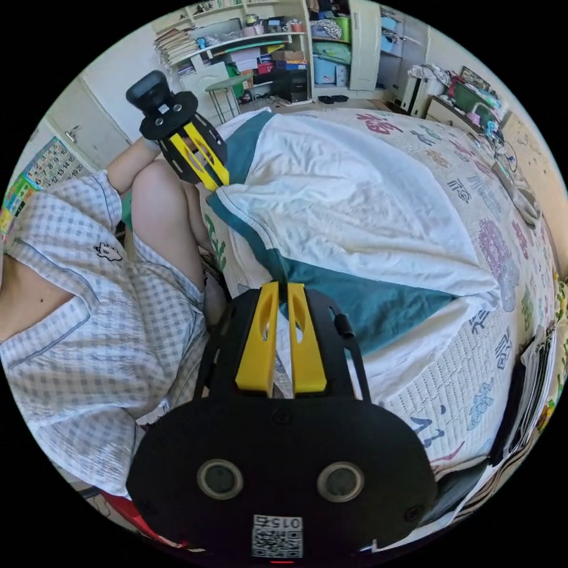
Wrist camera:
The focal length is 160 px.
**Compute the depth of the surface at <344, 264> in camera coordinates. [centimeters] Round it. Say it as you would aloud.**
sixteen centimetres

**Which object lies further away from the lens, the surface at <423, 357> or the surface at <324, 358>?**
the surface at <423, 357>

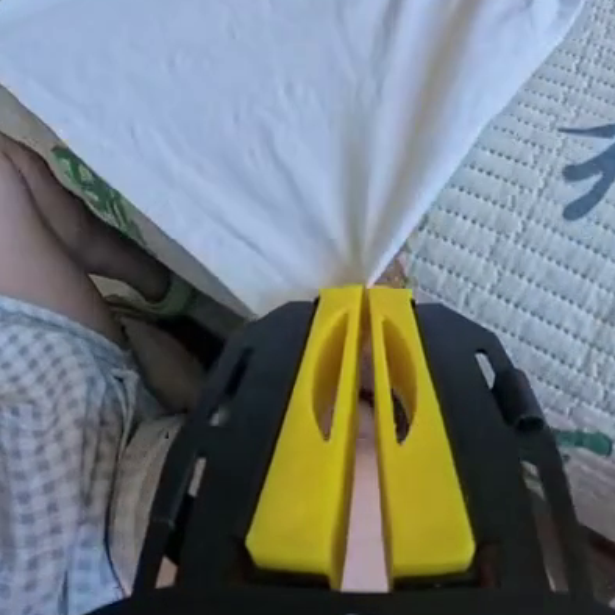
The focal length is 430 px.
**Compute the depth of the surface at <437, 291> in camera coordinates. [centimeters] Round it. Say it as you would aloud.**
eighteen centimetres

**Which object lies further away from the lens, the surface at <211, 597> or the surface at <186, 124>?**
the surface at <186, 124>

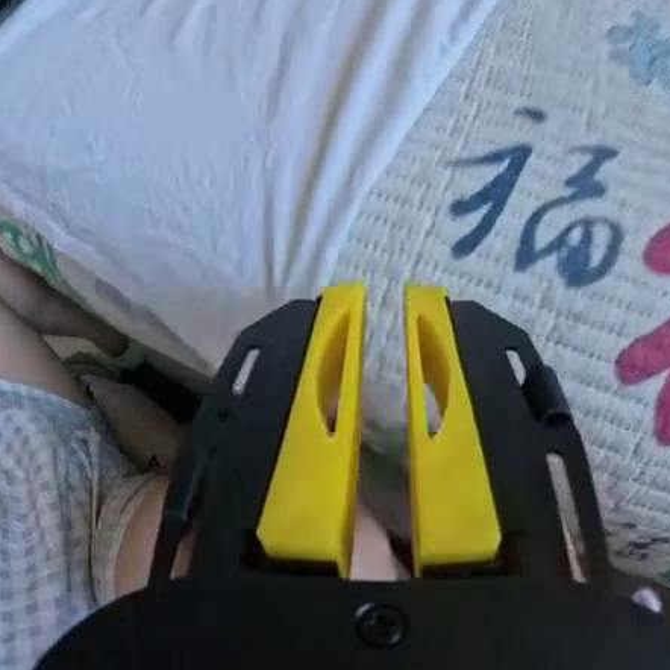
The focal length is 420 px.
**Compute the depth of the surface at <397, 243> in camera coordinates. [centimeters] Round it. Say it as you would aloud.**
eighteen centimetres

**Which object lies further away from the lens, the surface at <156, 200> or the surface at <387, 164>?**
the surface at <156, 200>

